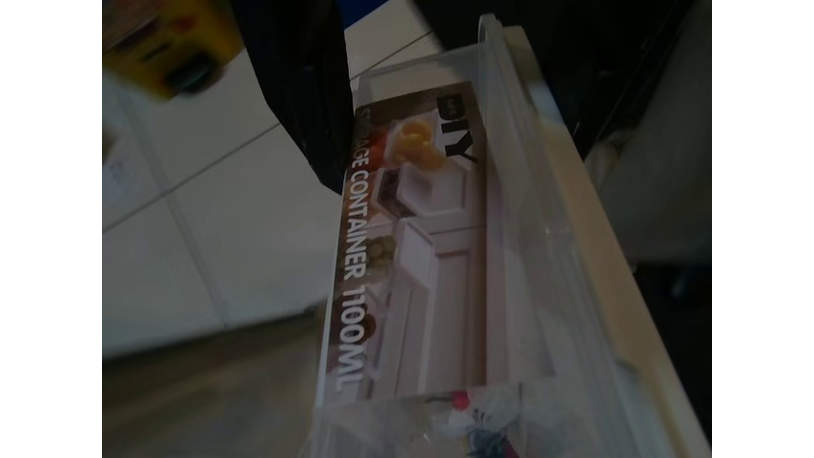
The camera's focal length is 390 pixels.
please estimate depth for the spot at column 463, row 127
~0.096 metres.
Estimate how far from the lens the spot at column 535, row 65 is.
~0.089 metres.
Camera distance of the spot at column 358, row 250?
~0.078 metres.
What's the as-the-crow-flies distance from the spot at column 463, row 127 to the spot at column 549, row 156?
~0.028 metres.
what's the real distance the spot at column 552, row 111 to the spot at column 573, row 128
~0.008 metres.
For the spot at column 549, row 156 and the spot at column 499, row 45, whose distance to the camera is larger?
The spot at column 499, row 45.
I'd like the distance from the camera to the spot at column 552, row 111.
~0.080 metres.
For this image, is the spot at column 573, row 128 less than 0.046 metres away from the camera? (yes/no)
No.
